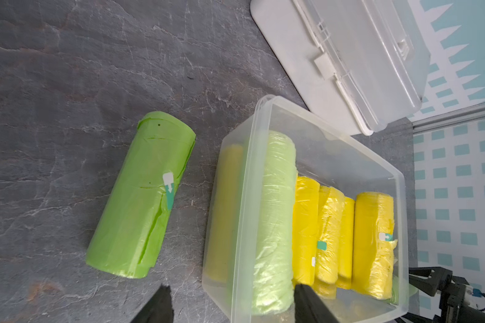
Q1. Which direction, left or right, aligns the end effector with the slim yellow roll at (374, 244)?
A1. Right.

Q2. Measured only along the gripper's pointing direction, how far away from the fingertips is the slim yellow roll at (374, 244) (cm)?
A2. About 16.4 cm.

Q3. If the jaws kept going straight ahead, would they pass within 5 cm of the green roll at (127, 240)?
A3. No.

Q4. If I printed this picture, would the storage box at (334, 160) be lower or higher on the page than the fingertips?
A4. Higher.

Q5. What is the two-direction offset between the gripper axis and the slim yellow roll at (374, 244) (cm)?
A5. Right by 20.4 cm, down by 12.0 cm.

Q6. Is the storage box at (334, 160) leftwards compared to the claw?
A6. No.

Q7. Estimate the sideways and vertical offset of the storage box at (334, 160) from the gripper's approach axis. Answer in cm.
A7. Right by 14.9 cm, down by 2.2 cm.

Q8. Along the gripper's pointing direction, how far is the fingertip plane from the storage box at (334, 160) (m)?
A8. About 0.218 m.

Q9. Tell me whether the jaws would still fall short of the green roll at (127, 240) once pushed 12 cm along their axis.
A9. No.

